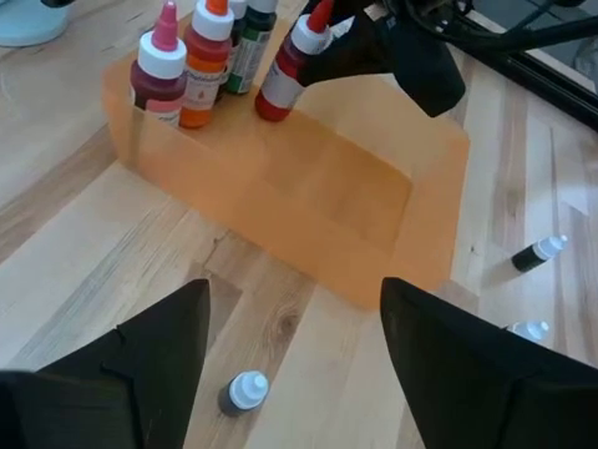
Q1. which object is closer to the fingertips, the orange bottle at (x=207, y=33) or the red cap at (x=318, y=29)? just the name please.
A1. the orange bottle

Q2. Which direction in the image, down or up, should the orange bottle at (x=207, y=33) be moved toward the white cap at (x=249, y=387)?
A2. down

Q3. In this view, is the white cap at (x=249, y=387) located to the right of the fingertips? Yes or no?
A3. no

